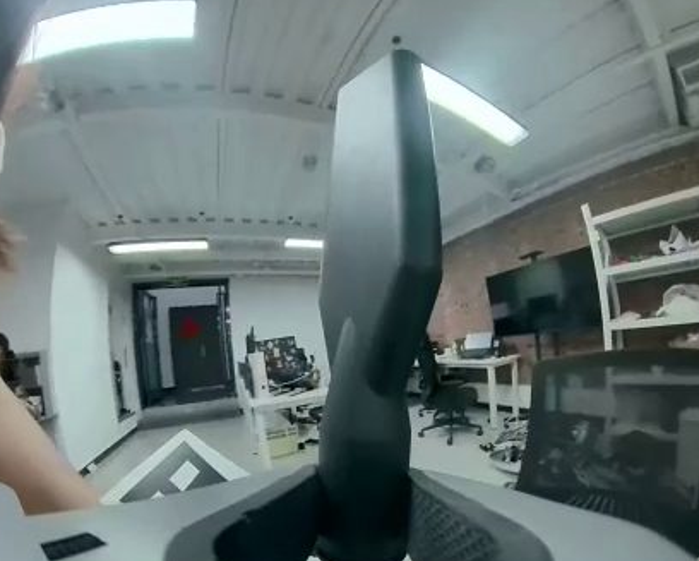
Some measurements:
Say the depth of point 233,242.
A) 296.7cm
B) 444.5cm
B
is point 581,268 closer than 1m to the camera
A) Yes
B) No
B
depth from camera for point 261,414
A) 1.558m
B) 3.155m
A
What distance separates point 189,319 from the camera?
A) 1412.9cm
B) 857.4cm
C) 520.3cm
C
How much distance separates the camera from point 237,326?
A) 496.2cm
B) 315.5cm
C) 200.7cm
A
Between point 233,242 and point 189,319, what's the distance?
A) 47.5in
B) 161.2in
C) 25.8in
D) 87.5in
D
